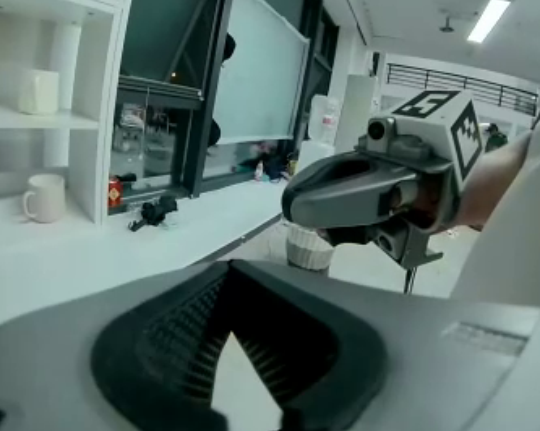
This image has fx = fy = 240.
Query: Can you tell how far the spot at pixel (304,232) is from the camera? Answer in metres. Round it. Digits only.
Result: 1.7
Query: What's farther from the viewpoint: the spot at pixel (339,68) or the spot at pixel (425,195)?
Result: spot at pixel (339,68)
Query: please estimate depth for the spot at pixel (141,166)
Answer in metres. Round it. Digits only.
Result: 1.4
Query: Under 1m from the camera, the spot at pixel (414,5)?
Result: no
